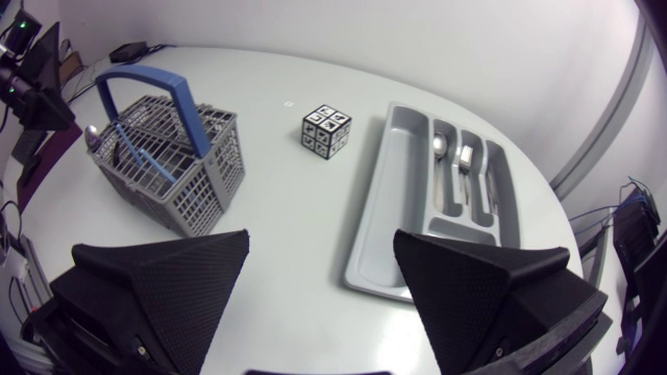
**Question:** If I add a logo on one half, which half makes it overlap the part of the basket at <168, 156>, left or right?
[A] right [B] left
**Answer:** B

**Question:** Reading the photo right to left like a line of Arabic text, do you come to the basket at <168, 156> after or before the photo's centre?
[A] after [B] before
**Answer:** A

